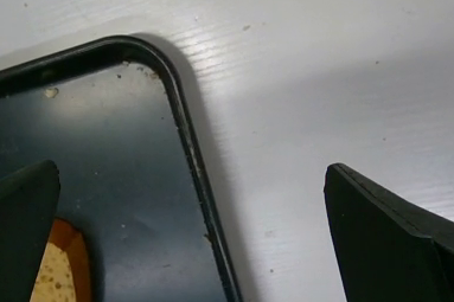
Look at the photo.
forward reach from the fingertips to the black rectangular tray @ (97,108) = 11.9 centimetres
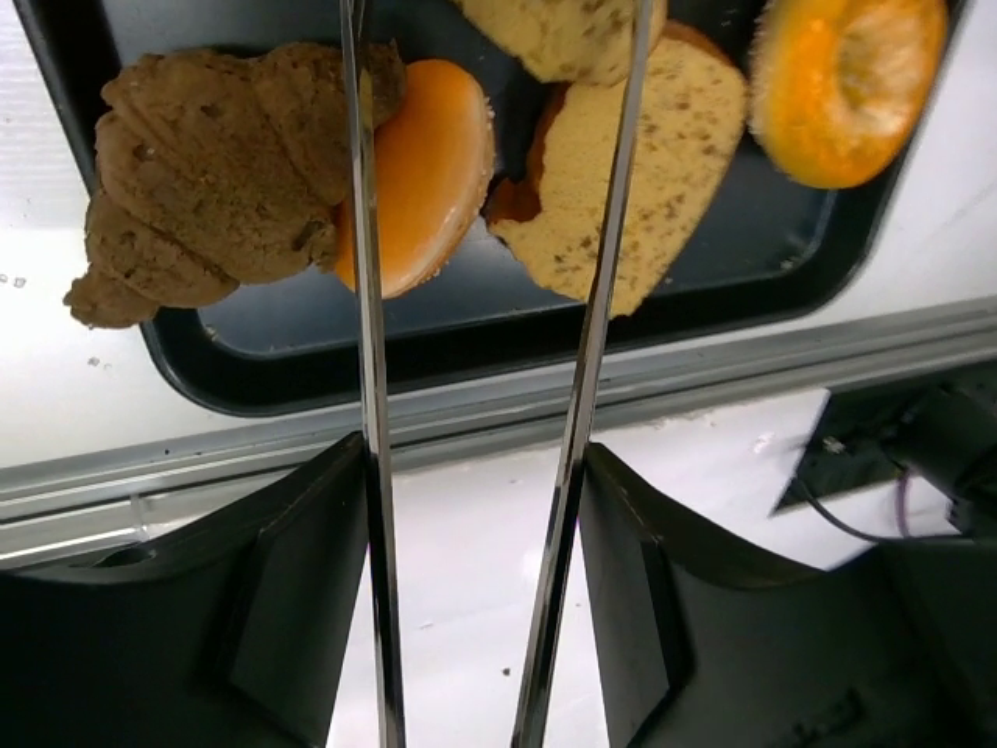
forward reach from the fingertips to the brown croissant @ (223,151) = 7.1 centimetres
